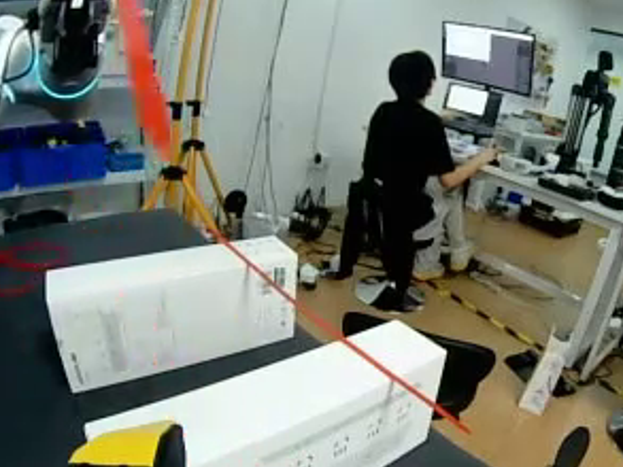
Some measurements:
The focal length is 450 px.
From the viewpoint of this shot, is point (x=188, y=189) under 10 ft away?
=> yep
From the viewpoint of this shot, is point (x=428, y=77) under 4 ft away?
=> nope
From the viewpoint of this shot, is point (x=558, y=262) under 4 ft away?
=> nope
From the viewpoint of this shot, is point (x=105, y=277) under 3 ft away?
=> yep
